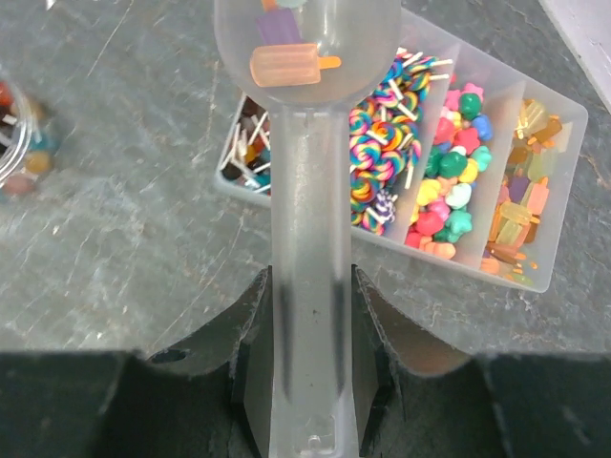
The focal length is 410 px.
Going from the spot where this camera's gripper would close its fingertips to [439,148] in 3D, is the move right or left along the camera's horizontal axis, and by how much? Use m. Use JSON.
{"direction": "right", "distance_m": 0.106}

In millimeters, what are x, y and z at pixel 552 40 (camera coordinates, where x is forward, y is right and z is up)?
(418, 257, 196)

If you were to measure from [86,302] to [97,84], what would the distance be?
0.156m

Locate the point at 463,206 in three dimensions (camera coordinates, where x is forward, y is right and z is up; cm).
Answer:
(34.8, 13.5, 1.9)

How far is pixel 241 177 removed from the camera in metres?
0.301

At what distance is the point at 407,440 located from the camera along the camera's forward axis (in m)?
0.058

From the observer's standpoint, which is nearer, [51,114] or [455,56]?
[51,114]

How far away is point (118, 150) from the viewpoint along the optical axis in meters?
0.302

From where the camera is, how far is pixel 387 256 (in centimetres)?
36.2

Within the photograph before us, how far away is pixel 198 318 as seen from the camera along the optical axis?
0.316 metres

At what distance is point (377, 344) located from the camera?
80 mm

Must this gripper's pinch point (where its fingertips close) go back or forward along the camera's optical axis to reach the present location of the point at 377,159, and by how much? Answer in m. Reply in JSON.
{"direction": "forward", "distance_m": 0.169}

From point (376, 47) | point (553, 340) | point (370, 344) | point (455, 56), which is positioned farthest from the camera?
point (553, 340)

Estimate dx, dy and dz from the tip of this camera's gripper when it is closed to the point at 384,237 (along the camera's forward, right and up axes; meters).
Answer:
(0.172, 0.058, 0.011)

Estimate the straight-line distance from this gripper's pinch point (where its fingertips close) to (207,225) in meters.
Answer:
0.188

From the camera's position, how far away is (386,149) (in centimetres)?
31.5

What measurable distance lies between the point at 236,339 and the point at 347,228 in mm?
56

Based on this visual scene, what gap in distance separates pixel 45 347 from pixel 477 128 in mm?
373

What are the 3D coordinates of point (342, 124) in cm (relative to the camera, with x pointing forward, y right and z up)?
(12.6, 1.1, 3.2)

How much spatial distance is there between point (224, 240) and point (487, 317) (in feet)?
0.850

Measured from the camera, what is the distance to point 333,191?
0.125 meters

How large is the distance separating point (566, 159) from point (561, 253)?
0.110 metres

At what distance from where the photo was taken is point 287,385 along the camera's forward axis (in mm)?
123

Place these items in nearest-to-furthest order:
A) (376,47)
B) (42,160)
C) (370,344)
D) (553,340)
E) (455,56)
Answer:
(370,344) < (376,47) < (42,160) < (455,56) < (553,340)

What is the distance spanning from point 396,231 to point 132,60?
0.233 m

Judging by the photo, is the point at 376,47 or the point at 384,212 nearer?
the point at 376,47

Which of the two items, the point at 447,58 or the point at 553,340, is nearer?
the point at 447,58
